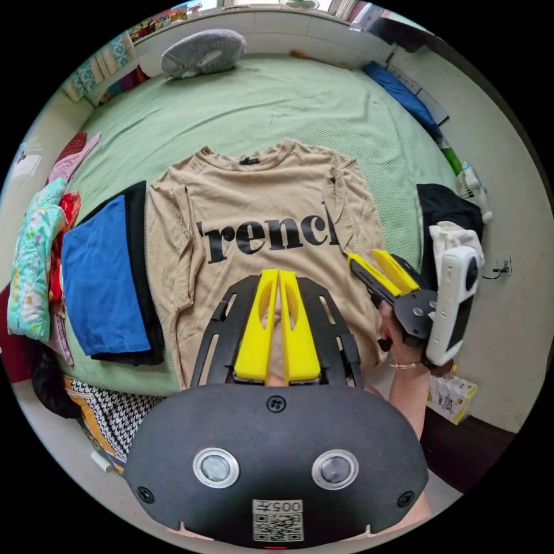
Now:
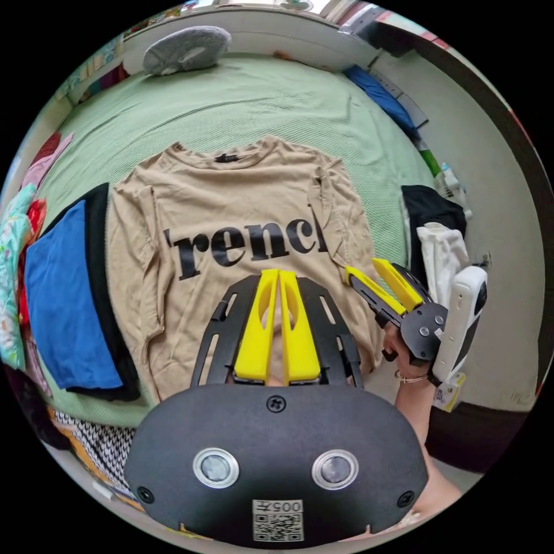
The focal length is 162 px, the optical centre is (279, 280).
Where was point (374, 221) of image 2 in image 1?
[387, 219]
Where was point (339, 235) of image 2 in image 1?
[350, 230]
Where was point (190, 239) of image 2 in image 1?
[219, 230]
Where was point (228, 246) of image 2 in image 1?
[250, 237]
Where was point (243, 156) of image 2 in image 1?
[264, 158]
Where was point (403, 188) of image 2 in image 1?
[418, 186]
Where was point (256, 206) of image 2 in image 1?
[275, 203]
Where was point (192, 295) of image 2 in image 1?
[218, 276]
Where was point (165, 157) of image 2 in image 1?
[196, 160]
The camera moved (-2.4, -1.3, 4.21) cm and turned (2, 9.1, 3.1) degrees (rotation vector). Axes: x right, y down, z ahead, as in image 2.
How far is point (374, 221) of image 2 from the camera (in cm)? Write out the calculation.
Same point in image 1: (387, 219)
Lens distortion: too large to triangulate
Estimated depth ~ 32.7 cm
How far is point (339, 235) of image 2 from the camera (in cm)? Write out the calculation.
Same point in image 1: (350, 230)
Lens distortion: too large to triangulate
Estimated depth ~ 29.6 cm
